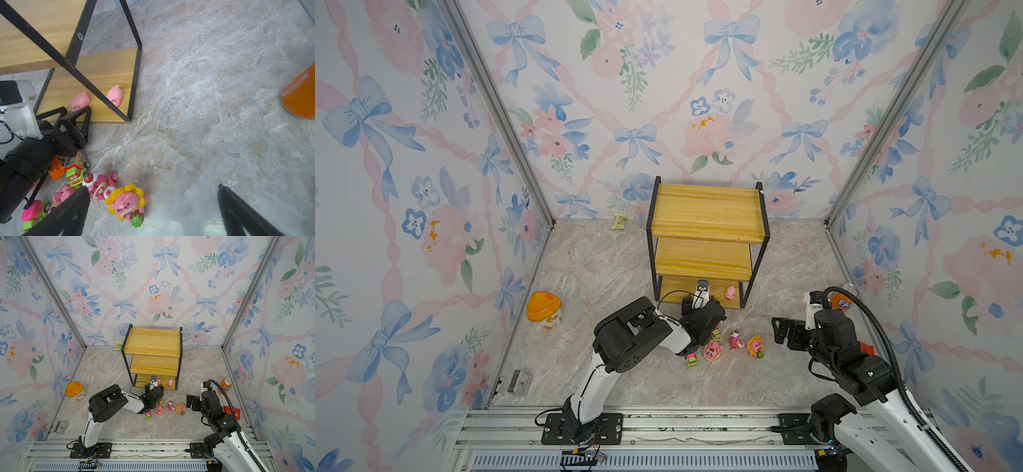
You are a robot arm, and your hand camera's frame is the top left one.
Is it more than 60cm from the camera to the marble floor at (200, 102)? no
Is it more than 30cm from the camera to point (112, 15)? yes
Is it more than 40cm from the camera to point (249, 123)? no
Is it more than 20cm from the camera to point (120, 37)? yes
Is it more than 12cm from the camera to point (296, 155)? yes
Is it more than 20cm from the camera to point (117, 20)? yes
